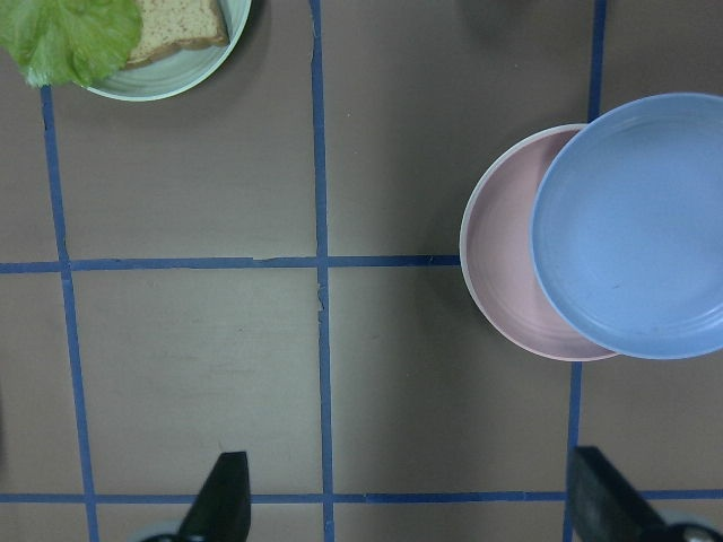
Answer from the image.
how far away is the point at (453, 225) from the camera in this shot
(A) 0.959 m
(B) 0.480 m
B
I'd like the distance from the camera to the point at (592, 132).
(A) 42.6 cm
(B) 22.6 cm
A
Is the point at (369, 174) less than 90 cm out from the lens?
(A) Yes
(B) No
A
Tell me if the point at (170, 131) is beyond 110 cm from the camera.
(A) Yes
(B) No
B
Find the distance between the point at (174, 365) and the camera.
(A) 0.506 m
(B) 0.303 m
A
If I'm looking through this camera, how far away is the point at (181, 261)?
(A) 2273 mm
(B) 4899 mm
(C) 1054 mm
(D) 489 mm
D
